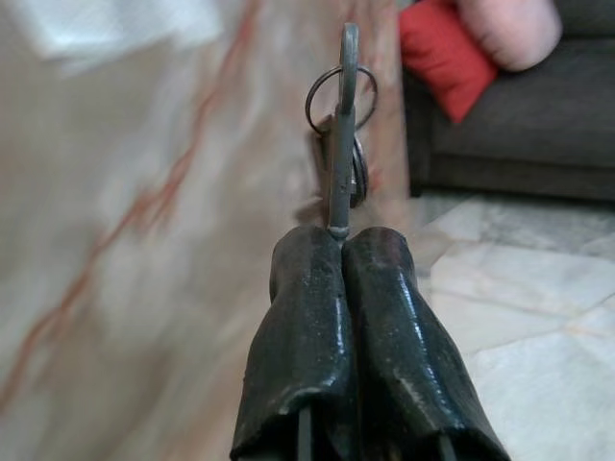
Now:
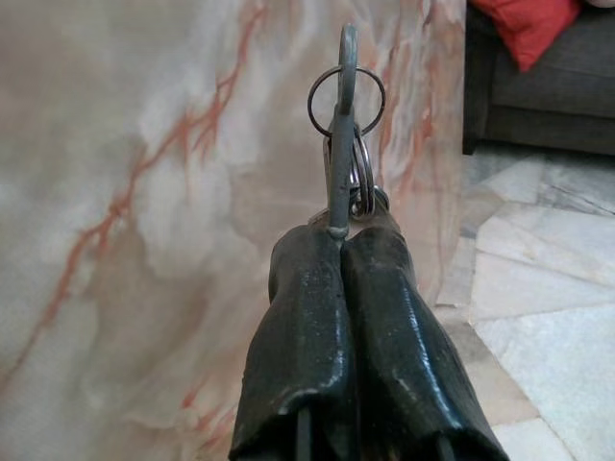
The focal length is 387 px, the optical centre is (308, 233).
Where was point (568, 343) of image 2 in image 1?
[524, 374]
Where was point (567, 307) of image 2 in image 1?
[519, 339]
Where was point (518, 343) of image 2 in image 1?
[478, 379]
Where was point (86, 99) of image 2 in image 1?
[45, 189]
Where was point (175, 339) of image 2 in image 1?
[134, 417]
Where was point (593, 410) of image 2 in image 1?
[553, 440]
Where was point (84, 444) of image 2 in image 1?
out of view
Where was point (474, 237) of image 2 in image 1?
[428, 277]
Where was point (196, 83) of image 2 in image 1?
[152, 163]
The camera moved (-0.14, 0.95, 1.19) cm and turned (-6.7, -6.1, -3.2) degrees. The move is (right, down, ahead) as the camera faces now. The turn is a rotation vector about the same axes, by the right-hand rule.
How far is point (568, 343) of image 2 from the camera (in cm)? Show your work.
Match in image 1: (524, 374)
Lens distortion: small
Corrected for the turn = (524, 374) rotated by (6.7, 6.1, 3.2) degrees = (564, 345)
Shift in x = 564 - 568 = -4 px, too small to triangulate
Depth ~ 85.0 cm
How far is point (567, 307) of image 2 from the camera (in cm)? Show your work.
Match in image 1: (519, 339)
Lens distortion: small
Corrected for the turn = (519, 339) rotated by (6.7, 6.1, 3.2) degrees = (564, 310)
Shift in x = 564 - 567 = -3 px, too small to triangulate
Depth ~ 90.5 cm
